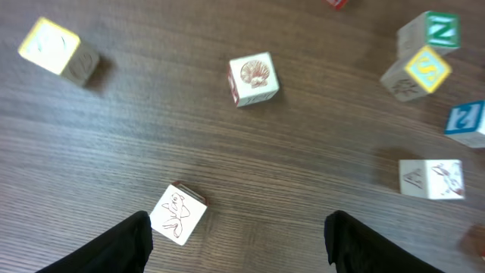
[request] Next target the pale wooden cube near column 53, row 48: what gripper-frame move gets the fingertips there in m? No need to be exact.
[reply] left 0.13 metres; up 0.05 metres; forward 0.11 metres
